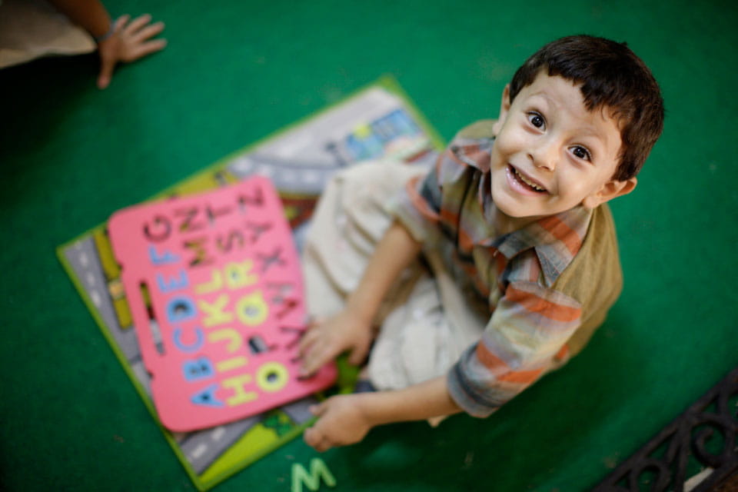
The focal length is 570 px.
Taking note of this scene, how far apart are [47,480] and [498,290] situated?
2.38ft

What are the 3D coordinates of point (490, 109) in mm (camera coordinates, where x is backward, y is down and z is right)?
(-1126, -271, 240)

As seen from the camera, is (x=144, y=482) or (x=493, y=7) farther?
(x=493, y=7)

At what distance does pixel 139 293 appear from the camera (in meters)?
0.93

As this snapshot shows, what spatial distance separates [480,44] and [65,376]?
100 cm

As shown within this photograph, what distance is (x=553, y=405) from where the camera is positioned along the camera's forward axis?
0.92 meters

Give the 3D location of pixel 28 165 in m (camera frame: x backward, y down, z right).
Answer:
(-1.04, -0.15, -0.62)

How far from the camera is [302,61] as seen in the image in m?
1.15

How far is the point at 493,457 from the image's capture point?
2.93 ft

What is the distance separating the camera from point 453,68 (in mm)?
1164

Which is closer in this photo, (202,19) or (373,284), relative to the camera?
(373,284)

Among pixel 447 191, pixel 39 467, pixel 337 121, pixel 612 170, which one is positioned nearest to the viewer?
pixel 612 170

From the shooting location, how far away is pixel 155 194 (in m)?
1.04

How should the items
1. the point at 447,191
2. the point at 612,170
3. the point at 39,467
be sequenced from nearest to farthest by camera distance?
1. the point at 612,170
2. the point at 447,191
3. the point at 39,467

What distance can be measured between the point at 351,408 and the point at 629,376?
480mm

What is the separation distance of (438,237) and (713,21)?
0.88 metres

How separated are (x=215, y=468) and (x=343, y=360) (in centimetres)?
25

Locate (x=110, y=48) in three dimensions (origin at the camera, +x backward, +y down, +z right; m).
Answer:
(-1.09, -0.38, -0.50)

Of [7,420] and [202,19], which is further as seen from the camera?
[202,19]

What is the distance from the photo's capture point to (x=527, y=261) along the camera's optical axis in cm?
65

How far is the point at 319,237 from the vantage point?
3.12ft

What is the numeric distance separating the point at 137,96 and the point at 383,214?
567 mm

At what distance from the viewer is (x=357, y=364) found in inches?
35.9
